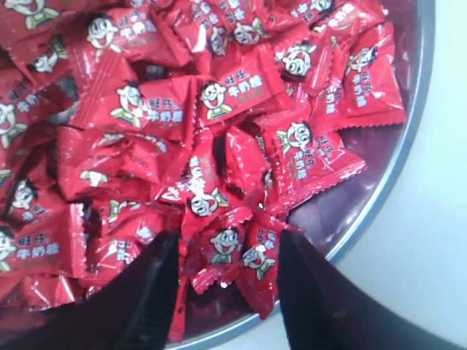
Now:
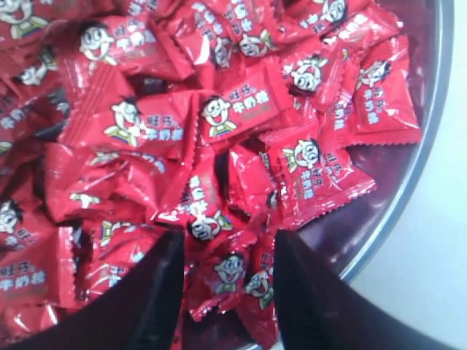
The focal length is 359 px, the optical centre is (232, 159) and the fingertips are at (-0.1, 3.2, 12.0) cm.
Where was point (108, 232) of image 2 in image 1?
[115, 210]
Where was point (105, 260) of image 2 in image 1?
[113, 235]
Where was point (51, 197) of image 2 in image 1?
[63, 178]
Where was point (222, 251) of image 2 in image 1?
[219, 226]
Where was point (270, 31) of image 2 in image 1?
[261, 19]
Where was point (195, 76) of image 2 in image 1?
[193, 63]
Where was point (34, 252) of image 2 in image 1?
[49, 226]
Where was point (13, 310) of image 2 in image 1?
[30, 279]
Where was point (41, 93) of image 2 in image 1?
[53, 80]
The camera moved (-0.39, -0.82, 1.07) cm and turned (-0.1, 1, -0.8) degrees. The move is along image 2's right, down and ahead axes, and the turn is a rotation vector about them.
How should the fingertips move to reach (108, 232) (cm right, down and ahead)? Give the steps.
In image 1: (115, 210)
Lens distortion: small
Without the rotation = (115, 210) rotated by (0.1, -1, 0.8) degrees = (107, 208)
Disparity in y = 208 - 232 = -24 px
Pixels from centre = 208 - 159 = 49 px
Depth = (focal length * move down - pixels from centre * move ahead) / disparity = (359 * (-0.82) - 49 * 1.07) / (-24) = (-294.38 - 52.43) / (-24) = -346.81 / (-24) = 14.5 cm
Right of the camera = (x - centre x) * depth / focal length = (108 - 232) * 14.5 / 359 = -5.0 cm
Down from the camera = (y - centre y) * depth / focal length = (232 - 159) * 14.5 / 359 = 2.9 cm
Offset = (right, down, depth) - fingertips = (-5.0, 2.9, 14.5) - (-0.1, 3.2, 12.0) = (-4.9, -0.3, 2.5) cm
Between the fingers? no
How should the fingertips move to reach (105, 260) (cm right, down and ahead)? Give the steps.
In image 1: (113, 235)
Lens distortion: small
Without the rotation = (113, 235) rotated by (0.1, -1, 0.8) degrees = (105, 233)
Disparity in y = 233 - 260 = -27 px
Pixels from centre = 233 - 159 = 74 px
Depth = (focal length * move down - pixels from centre * move ahead) / disparity = (359 * (-0.82) - 74 * 1.07) / (-27) = (-294.38 - 79.18) / (-27) = -373.56 / (-27) = 13.8 cm
Right of the camera = (x - centre x) * depth / focal length = (105 - 232) * 13.8 / 359 = -4.9 cm
Down from the camera = (y - centre y) * depth / focal length = (260 - 159) * 13.8 / 359 = 3.9 cm
Offset = (right, down, depth) - fingertips = (-4.9, 3.9, 13.8) - (-0.1, 3.2, 12.0) = (-4.8, 0.7, 1.8) cm
Between the fingers? maybe
